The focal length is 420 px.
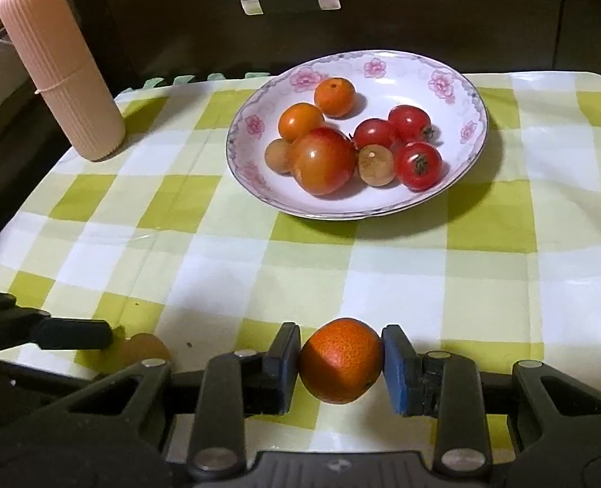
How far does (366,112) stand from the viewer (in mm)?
327

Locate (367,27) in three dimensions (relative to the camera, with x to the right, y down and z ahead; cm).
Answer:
(5.6, -19.2, 33.5)

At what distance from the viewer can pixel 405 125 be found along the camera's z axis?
0.913ft

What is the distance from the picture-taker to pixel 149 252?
0.297m

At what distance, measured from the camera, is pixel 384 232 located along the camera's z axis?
0.262m

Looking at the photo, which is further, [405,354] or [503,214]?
[503,214]

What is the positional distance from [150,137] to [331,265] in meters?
0.240

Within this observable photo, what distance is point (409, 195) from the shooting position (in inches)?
10.39

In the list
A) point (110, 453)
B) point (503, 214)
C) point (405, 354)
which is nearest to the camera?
point (110, 453)

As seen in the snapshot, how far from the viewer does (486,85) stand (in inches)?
12.45

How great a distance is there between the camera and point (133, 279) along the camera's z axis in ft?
0.935

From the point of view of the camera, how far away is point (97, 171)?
375 millimetres

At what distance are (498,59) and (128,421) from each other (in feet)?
1.225

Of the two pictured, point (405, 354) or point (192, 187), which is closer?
point (405, 354)

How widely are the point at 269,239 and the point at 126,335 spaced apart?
0.117m

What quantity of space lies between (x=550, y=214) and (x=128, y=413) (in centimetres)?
25.5

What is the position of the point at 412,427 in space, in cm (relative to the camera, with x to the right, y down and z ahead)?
(5.4, 9.1, 18.9)

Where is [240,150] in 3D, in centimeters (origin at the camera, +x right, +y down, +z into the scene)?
(-4.4, -6.8, 30.1)

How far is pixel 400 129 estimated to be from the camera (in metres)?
0.280

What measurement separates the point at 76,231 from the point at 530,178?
0.359m

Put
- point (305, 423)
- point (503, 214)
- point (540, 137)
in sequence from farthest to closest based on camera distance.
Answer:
point (540, 137), point (503, 214), point (305, 423)

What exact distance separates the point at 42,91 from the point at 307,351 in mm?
339

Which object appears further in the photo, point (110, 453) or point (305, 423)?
point (305, 423)
